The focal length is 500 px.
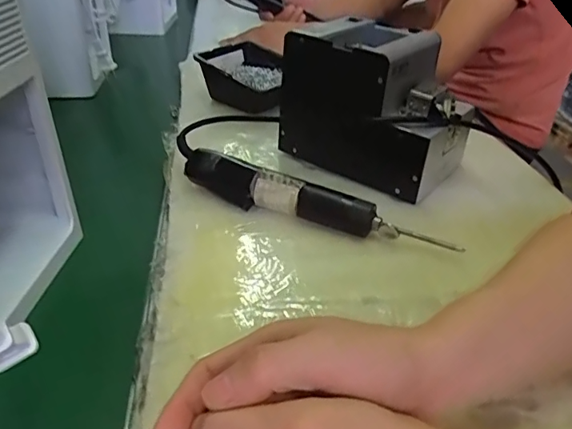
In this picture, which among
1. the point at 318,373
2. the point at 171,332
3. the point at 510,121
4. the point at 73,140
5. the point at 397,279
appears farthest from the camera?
the point at 510,121

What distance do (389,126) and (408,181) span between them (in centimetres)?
5.9

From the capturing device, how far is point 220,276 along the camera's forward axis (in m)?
0.418

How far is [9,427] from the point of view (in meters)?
0.446

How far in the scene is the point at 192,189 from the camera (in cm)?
51.6

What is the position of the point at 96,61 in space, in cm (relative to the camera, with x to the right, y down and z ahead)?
(-26.6, -21.5, 70.1)

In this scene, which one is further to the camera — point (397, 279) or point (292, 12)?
point (292, 12)

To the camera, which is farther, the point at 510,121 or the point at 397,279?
the point at 510,121

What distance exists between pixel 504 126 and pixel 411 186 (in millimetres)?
622

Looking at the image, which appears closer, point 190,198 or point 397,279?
point 397,279

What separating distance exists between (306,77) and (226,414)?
386 mm

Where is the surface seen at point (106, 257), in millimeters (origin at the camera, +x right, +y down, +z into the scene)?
(-424, 101, 1183)

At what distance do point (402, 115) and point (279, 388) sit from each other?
369 millimetres

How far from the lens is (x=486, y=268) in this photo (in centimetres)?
42.2

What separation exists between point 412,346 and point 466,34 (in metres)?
0.700

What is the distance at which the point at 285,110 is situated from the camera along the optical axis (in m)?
0.539

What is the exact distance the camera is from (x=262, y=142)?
26.46 inches

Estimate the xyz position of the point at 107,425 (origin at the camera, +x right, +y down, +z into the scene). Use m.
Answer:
(-0.181, 0.213, 0.506)

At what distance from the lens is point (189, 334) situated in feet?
1.186

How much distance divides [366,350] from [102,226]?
0.977 m

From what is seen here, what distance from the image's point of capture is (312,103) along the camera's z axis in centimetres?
52.5

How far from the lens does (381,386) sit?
22.0 centimetres

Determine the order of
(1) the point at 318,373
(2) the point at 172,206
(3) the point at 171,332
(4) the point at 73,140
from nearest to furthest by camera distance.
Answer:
(1) the point at 318,373 < (3) the point at 171,332 < (2) the point at 172,206 < (4) the point at 73,140
